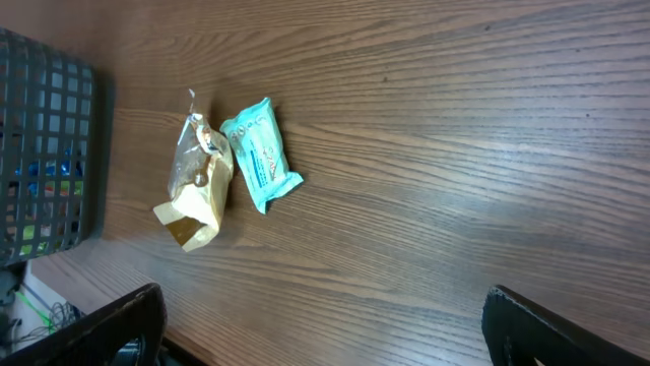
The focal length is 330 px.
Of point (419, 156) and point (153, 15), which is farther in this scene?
point (153, 15)

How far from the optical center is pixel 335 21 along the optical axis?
389mm

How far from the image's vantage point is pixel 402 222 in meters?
0.345

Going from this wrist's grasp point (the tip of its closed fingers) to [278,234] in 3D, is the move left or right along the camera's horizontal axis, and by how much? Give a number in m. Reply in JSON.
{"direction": "left", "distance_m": 0.056}

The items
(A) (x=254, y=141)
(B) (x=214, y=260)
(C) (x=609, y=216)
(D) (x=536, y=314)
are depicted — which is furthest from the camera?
(B) (x=214, y=260)

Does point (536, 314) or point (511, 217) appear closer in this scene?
point (536, 314)

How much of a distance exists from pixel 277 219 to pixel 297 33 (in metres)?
0.239

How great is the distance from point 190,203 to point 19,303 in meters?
4.290

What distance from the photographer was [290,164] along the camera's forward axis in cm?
41.8

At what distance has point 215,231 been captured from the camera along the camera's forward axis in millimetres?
418

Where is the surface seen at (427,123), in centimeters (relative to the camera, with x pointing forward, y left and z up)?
(33.4, -10.7, 5.9)

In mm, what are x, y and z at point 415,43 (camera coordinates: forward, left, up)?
(340, -97, 144)

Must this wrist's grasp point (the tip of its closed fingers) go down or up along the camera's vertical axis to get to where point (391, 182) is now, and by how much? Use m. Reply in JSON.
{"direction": "up", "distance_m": 0.034}

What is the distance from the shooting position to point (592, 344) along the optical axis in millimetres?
61

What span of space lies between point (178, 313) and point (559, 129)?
0.563 meters

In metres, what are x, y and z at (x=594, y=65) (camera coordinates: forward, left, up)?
(0.267, -0.223, 0.095)

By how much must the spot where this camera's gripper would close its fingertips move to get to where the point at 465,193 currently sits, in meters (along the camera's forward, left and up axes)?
(0.219, -0.138, 0.023)

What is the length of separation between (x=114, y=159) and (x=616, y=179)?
2.411ft

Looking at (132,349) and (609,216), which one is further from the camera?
(609,216)

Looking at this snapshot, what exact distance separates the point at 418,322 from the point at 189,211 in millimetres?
298

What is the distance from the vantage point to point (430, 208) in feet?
1.086

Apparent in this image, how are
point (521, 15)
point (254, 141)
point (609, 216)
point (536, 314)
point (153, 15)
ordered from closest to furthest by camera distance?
point (536, 314) < point (609, 216) < point (521, 15) < point (254, 141) < point (153, 15)

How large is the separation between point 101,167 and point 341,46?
0.528 meters

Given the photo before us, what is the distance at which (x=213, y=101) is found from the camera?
0.492 metres

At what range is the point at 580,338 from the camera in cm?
6.3

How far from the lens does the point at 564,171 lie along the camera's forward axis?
10.86 inches

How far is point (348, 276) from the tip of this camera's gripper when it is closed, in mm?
291
